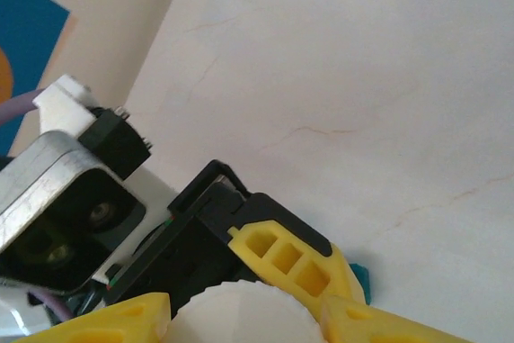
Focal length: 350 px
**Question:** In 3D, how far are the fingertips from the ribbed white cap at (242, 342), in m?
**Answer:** ~0.016 m

